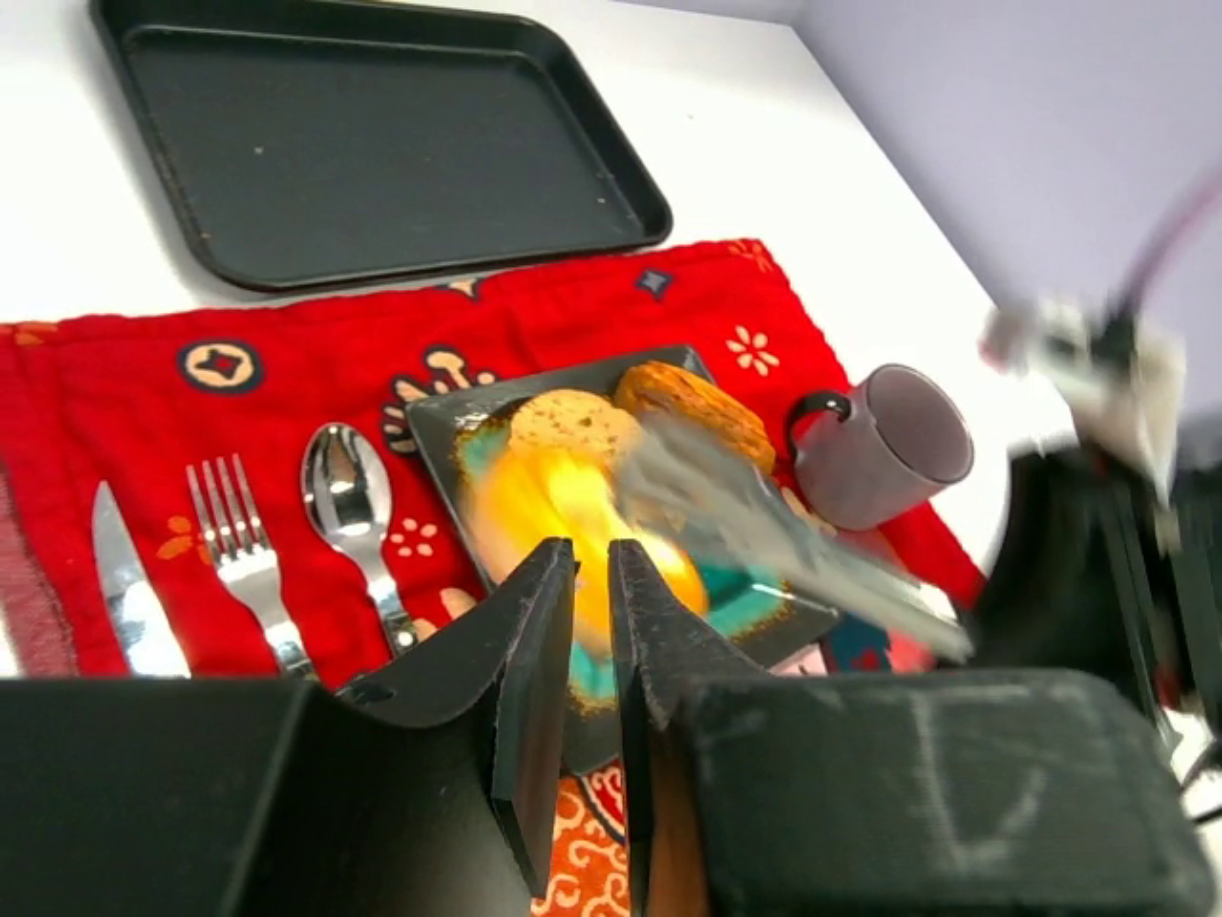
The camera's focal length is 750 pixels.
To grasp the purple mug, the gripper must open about 11.3 cm.
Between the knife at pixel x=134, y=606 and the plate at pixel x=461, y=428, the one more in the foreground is the knife.
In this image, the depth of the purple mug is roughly 50.2 cm.
